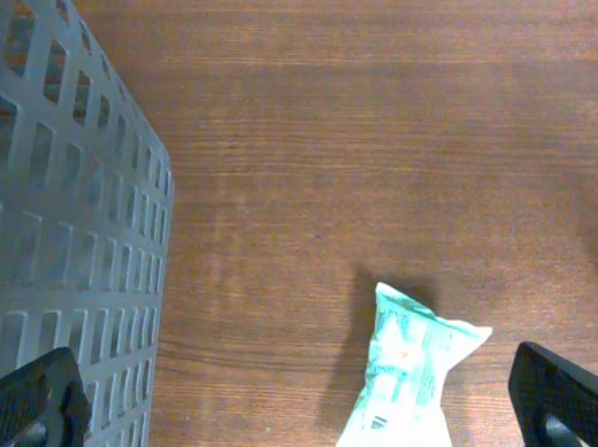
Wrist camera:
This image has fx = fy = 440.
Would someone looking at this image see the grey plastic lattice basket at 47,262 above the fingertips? Yes.
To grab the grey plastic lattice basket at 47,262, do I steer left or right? Hmm, left.
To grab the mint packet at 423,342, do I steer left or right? Hmm, right.
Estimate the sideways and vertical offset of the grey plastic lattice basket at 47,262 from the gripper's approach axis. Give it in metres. It's 0.101 metres left and 0.022 metres down in the gripper's frame.
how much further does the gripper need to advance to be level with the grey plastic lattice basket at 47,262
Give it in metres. 0.079 metres from the fingertips.
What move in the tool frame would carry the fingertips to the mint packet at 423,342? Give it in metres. In the end effector's own frame, reaching the mint packet at 423,342 takes a move of 0.089 metres right, 0.144 metres down and 0.166 metres forward.
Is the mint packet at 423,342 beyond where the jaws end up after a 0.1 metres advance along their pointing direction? yes
